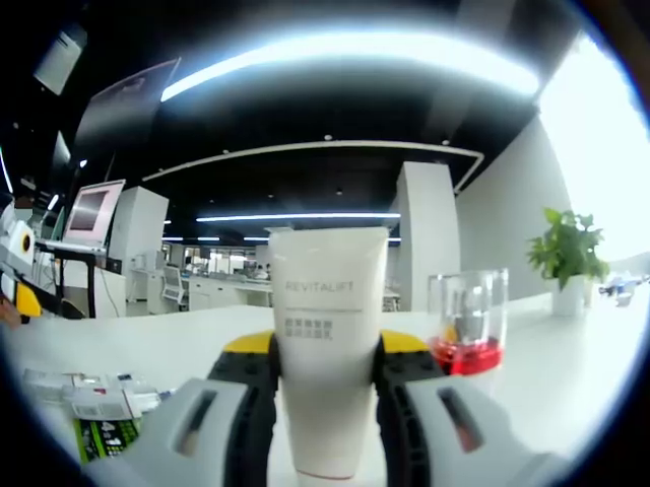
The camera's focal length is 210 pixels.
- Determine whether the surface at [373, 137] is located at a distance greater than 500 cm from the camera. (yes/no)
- No.
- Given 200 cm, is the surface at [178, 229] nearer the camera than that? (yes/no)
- No.
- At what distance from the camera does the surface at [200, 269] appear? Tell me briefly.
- Approximately 464 cm.
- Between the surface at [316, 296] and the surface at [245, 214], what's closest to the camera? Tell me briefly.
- The surface at [316, 296], it seems.
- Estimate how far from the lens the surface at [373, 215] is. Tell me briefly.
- Depth: 445 cm.
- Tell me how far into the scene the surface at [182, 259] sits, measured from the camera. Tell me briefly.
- 474 cm or so.
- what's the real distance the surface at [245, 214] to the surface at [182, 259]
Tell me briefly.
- My estimate is 223 cm.
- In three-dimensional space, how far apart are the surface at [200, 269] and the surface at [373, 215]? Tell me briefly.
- Somewhere around 431 cm.
